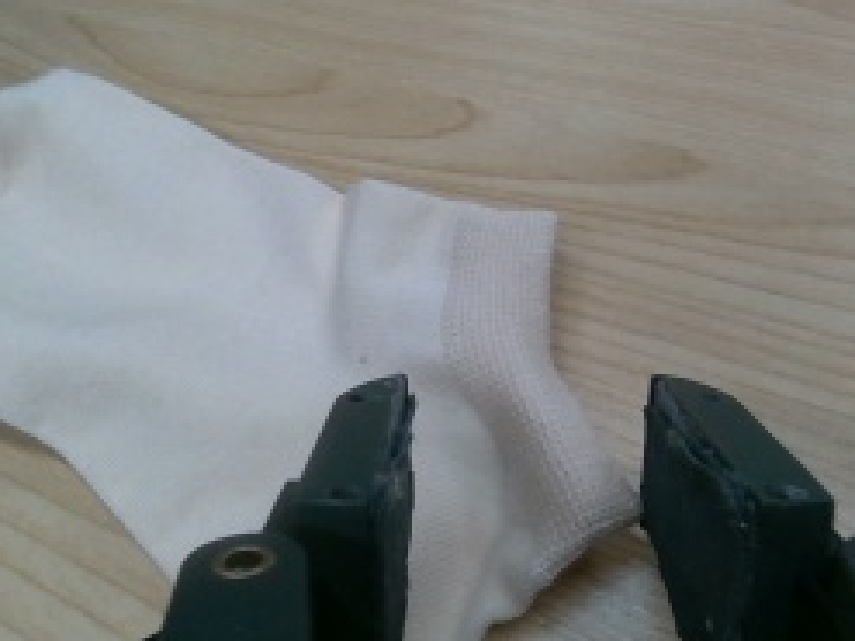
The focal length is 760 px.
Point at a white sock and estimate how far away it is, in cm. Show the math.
Location: (133, 285)
Edges: (142, 541), (334, 192)
Apparent size = √((334 - 142)² + (541 - 192)²) = 398 px
Actual size ≈ 8.0 cm
Depth = focal length · actual size / apparent size = 760 · 8.0 / 398 = 15.3 cm
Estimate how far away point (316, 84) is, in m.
0.185
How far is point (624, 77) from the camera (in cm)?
16.3
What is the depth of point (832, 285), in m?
0.129
